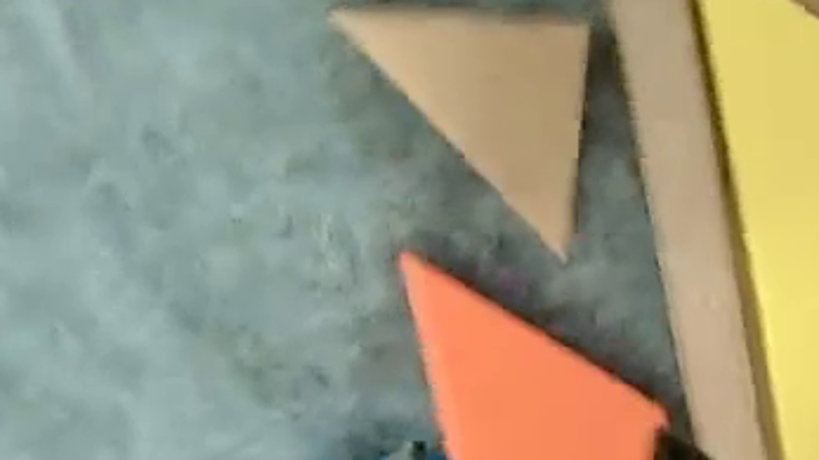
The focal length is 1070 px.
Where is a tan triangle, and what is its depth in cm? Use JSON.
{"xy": [492, 100], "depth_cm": 13.8}
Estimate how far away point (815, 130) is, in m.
0.137
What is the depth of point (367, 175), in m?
0.146
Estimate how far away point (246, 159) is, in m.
0.145
